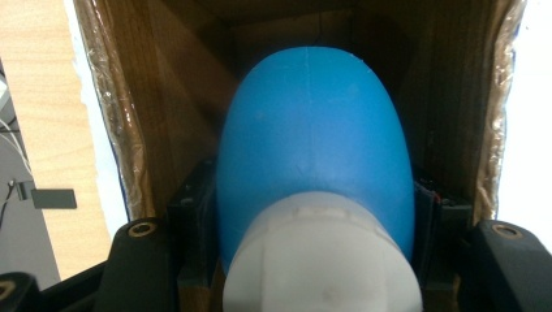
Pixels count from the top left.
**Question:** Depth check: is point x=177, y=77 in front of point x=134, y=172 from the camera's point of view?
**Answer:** No.

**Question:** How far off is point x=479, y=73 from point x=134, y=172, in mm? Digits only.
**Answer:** 93

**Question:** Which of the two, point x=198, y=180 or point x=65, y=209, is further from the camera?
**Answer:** point x=65, y=209

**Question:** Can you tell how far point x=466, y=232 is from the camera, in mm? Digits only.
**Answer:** 67

